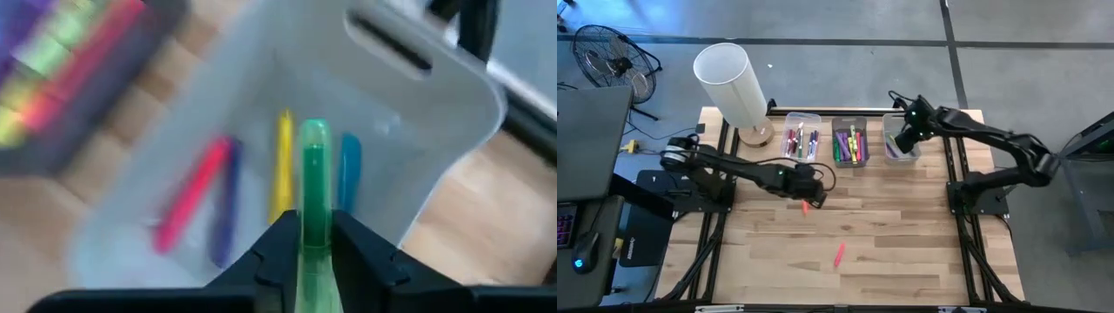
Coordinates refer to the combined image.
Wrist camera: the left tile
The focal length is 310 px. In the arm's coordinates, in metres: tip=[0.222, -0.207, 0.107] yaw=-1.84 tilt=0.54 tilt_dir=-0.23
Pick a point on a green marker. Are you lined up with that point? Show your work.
Green marker: pixel (314, 180)
Going straight down, the gripper lands at: (317, 222)
Offset right in the image ≈ -0.002 m
Offset up in the image ≈ 0.013 m
Image right, in the arm's axes = (cos(yaw), sin(yaw)) = (cos(-1.84), sin(-1.84)) = (-0.266, -0.964)
Image up, in the arm's axes = (-sin(yaw), cos(yaw)) = (0.964, -0.266)
Move = offset right * image right + offset up * image up = -0.002 * (-0.266, -0.964) + 0.013 * (0.964, -0.266) = (0.013, -0.002) m
New position = tip + move = (0.222, -0.207) + (0.013, -0.002) = (0.235, -0.209) m
Distance to move = sqrt(0.013^2 + (-0.002)^2) = 0.013 m
Lined up (within 0.02 m)? 0.013 < 0.02, so yes
